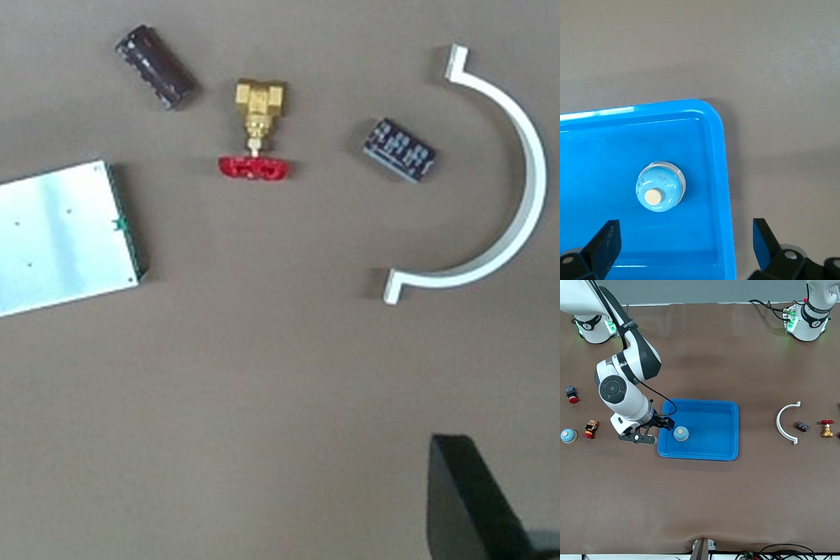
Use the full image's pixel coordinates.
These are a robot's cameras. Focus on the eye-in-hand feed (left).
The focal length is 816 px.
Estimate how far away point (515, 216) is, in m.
0.62
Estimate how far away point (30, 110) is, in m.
0.64
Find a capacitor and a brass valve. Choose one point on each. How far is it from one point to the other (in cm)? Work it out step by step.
Capacitor: at (156, 65), depth ≈ 59.9 cm
Brass valve: at (256, 129), depth ≈ 59.9 cm
Difference across the image ≈ 8.7 cm
Depth difference = 59.9 - 59.9 = 0.0 cm
Total distance = sqrt(difference across the image^2 + depth difference^2) = sqrt(8.7^2 + 0.0^2) = 8.7 cm
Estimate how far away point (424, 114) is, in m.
0.61
